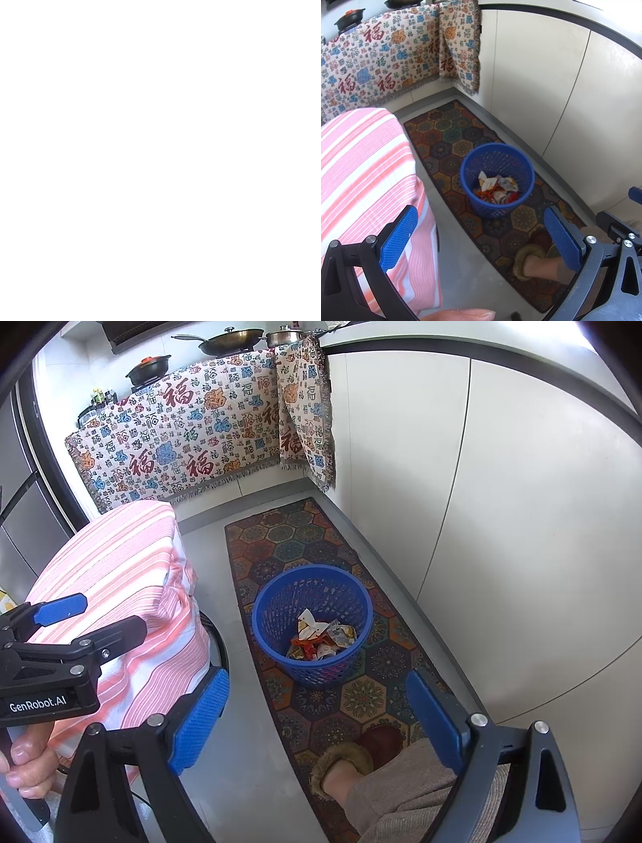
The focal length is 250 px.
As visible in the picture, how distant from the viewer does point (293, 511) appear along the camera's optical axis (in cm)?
113.9

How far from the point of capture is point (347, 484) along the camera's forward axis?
0.79 meters

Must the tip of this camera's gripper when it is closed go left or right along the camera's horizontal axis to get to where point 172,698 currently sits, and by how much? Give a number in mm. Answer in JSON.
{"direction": "left", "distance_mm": 245}

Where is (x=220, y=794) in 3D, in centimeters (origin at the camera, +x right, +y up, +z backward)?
(-25.2, -52.1, -46.5)

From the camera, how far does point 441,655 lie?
0.64 m

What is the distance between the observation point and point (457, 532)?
411 mm

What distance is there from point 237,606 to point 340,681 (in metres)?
0.43

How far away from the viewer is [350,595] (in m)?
0.57

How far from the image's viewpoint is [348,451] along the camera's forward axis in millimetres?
667

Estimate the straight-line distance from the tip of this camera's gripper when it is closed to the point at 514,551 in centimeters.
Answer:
36.9

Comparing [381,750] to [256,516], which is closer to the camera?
[381,750]

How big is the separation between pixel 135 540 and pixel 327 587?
1.468 ft

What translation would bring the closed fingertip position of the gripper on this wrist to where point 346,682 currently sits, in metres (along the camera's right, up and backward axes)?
(0.080, -0.191, -0.506)

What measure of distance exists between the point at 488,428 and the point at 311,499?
103.2 centimetres

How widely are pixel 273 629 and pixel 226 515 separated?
806mm

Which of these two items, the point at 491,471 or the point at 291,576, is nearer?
the point at 491,471

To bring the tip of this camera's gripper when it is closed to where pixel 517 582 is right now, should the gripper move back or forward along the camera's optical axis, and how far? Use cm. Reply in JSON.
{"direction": "forward", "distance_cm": 17.5}

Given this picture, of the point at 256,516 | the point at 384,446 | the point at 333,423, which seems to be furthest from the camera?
the point at 256,516

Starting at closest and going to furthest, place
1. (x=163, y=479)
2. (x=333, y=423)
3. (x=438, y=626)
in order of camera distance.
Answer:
1. (x=438, y=626)
2. (x=333, y=423)
3. (x=163, y=479)

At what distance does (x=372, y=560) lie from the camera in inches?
35.10

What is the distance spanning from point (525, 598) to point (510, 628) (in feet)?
0.24

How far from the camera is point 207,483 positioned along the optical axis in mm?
955

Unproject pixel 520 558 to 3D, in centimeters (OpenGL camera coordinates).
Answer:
(31.8, 6.3, -28.5)

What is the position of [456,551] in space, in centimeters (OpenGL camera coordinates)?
(28.1, 9.2, -43.4)

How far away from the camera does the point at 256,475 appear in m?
1.03

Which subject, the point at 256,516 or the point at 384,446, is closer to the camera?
the point at 384,446

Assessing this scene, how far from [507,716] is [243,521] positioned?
1246 millimetres
